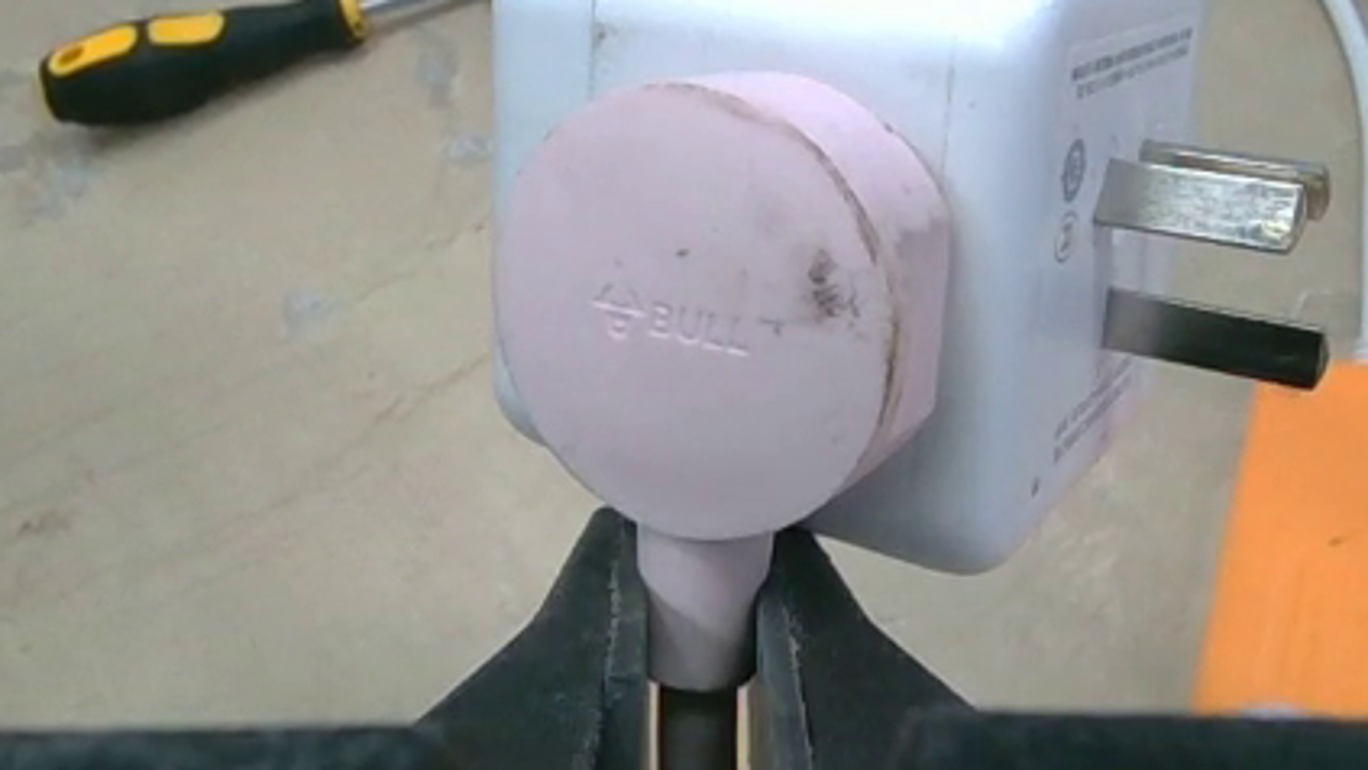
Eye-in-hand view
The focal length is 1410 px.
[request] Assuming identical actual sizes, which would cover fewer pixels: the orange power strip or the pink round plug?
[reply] The orange power strip.
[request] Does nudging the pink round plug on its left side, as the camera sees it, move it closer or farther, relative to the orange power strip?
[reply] Closer.
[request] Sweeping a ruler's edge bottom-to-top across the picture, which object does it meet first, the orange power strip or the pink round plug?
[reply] The orange power strip.
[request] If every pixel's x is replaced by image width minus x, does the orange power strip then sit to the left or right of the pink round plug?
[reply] Left.
